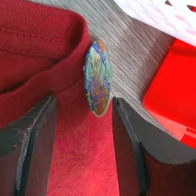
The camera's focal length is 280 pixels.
the brooch near x=98, y=78 max extent: 4 cm
the brooch near x=98, y=78 depth (from camera): 15 cm
